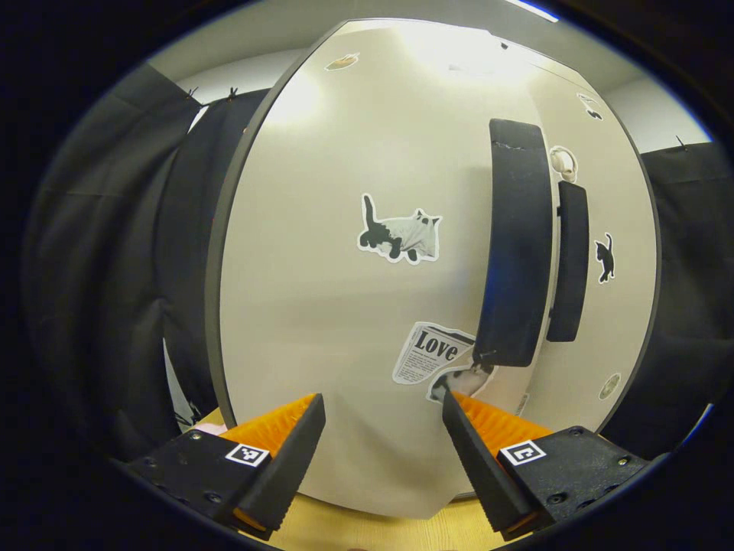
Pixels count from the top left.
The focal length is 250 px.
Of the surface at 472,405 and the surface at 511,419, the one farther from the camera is the surface at 472,405.
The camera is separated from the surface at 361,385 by 155 mm.
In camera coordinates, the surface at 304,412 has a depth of 116 mm.
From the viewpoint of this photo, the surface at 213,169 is 675 mm away.
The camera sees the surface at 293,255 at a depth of 161 mm.
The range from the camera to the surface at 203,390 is 659 mm.
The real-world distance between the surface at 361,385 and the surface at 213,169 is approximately 919 mm.
